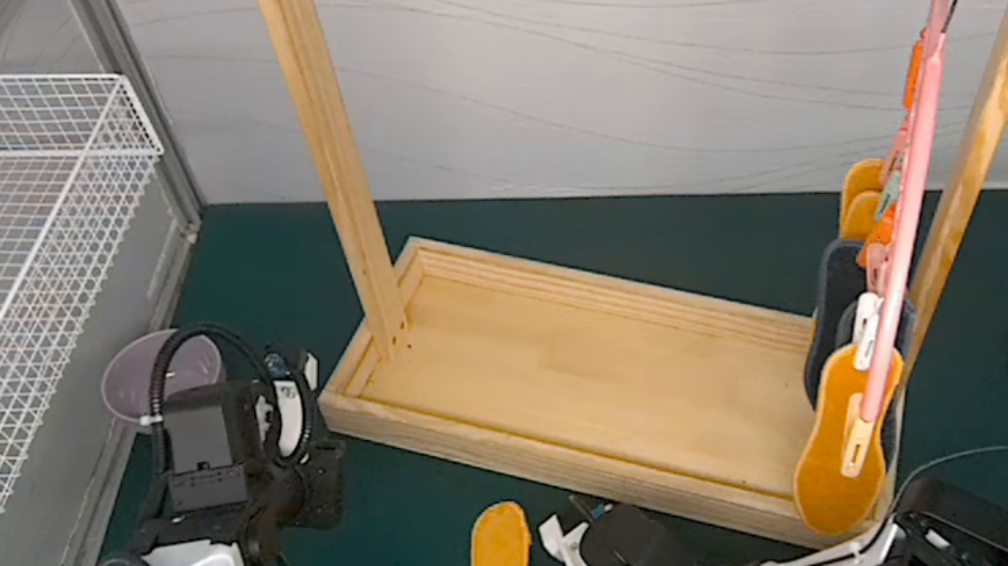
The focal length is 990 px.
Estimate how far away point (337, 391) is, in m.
1.009
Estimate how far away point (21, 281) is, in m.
0.637
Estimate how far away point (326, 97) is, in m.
0.821
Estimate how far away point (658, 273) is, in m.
1.104
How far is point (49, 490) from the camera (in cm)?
95.1
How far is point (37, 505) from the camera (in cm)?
94.0
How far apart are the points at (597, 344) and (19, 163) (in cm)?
57.4
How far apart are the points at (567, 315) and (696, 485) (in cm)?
27.3
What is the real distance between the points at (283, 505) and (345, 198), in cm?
28.5
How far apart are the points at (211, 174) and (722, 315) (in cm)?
65.8
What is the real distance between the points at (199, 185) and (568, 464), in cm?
62.3
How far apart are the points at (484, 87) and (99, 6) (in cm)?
40.1
